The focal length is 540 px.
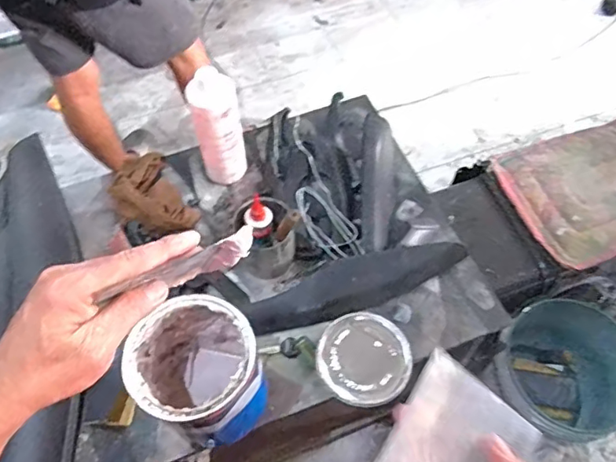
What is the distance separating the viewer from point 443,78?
2476mm

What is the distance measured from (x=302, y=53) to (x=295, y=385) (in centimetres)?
193.0

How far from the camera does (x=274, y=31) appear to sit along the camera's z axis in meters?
2.574

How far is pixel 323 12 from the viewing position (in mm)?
2716

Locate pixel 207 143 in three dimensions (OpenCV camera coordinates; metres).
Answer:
(-0.185, -0.162, 0.993)

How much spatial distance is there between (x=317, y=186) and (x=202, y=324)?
1.222 ft

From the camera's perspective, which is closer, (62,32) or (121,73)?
(62,32)

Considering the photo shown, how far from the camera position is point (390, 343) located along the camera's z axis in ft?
3.017

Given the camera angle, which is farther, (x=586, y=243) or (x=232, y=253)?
(x=586, y=243)

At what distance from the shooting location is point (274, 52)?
8.150ft

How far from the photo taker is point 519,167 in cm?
147.7

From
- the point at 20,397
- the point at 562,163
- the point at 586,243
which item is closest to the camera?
the point at 20,397

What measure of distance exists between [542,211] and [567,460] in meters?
0.717

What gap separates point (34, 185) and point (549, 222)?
3.983 feet

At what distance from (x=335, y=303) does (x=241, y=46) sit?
6.102 ft

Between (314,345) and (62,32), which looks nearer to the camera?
(314,345)

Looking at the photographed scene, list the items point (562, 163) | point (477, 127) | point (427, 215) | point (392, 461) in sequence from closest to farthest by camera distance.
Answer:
point (392, 461)
point (427, 215)
point (562, 163)
point (477, 127)

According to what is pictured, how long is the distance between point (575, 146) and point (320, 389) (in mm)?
1126

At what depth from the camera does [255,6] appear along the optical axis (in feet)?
9.024

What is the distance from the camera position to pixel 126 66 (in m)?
2.337

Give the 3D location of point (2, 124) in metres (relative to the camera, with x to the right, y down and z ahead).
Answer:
(-1.192, -0.416, 2.103)

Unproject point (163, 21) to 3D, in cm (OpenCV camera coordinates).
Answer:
(-37.4, -54.3, 139.6)

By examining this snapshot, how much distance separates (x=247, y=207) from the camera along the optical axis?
37.45 inches
